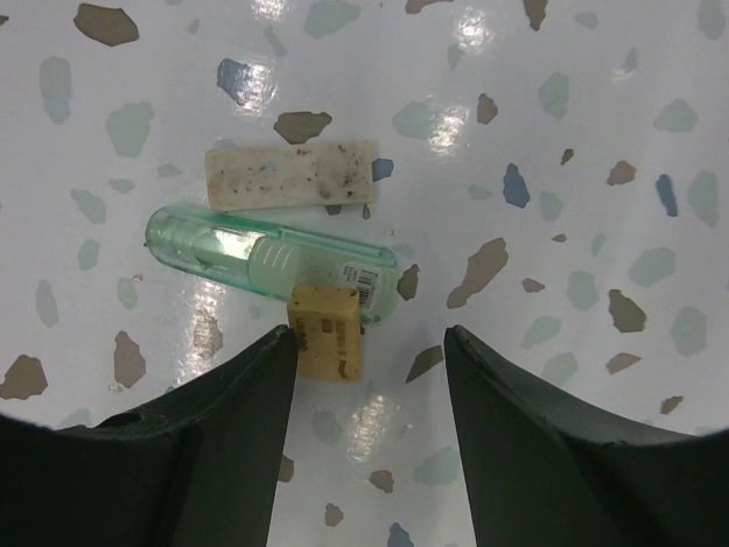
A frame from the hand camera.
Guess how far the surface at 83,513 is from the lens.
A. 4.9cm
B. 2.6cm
A
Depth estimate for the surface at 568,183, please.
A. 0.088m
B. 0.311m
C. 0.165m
C
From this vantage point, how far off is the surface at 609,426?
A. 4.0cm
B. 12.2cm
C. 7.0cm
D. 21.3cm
C
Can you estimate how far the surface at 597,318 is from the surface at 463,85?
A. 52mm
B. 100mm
B
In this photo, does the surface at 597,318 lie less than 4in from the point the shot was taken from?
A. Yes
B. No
B
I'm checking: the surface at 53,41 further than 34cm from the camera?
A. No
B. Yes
A
